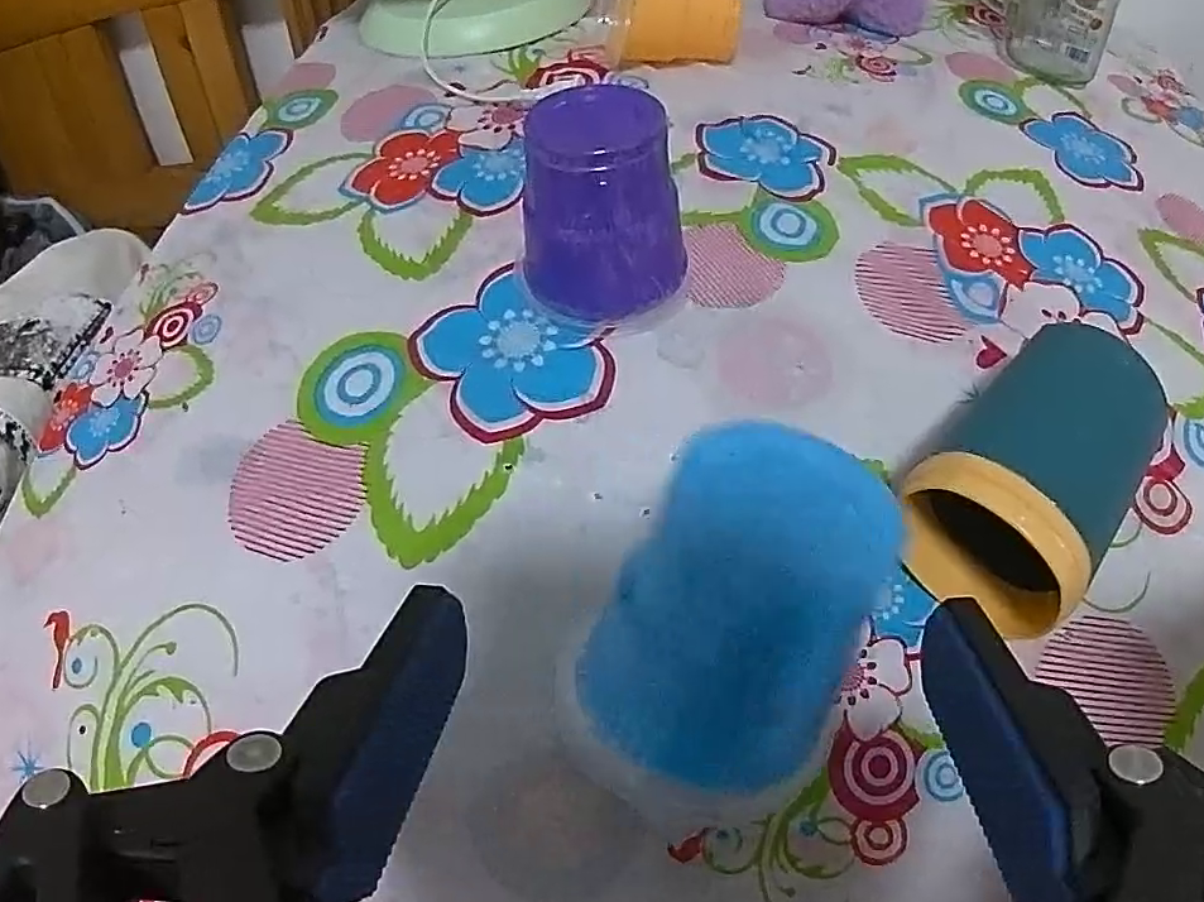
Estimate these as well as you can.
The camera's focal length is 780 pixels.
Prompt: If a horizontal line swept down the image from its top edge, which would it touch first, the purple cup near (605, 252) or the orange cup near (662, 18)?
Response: the orange cup

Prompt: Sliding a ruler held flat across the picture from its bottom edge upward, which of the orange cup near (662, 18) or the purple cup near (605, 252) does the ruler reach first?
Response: the purple cup

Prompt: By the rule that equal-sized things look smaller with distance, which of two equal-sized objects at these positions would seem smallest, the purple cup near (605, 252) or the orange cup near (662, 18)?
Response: the orange cup

